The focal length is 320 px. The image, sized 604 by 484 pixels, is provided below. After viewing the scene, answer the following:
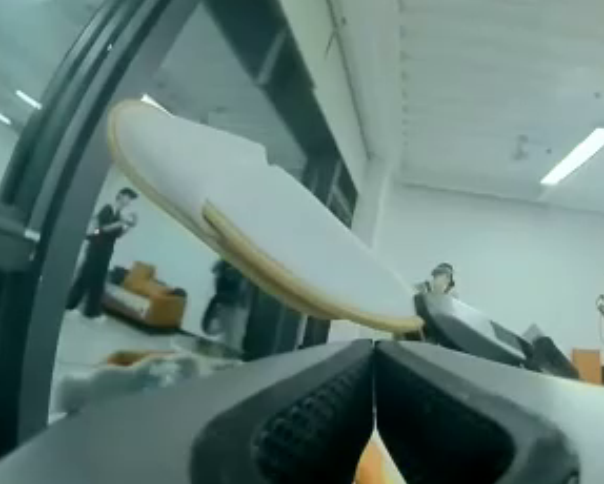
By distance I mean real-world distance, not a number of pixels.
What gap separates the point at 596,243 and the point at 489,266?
1583 millimetres

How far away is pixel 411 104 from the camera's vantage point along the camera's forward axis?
253.0 cm

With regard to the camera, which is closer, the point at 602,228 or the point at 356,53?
the point at 356,53

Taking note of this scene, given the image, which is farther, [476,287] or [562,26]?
[476,287]

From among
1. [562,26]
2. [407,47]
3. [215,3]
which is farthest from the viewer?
[407,47]

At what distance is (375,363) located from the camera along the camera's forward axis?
0.102 m

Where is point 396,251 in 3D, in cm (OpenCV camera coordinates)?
(112.4, 13.1, 370.2)

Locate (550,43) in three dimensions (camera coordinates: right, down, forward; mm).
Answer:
(1555, -1252, 1382)

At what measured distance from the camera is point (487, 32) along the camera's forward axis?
1.529 meters

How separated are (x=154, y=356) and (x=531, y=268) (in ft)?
12.720

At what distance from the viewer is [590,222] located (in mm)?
3118

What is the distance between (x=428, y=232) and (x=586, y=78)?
244.3 centimetres

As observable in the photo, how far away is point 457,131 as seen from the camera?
8.902ft

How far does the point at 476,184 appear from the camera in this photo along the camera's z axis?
11.383 feet

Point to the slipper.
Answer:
(253, 222)

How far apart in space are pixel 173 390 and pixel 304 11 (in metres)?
1.466

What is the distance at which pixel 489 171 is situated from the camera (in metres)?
3.231

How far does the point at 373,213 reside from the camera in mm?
3082
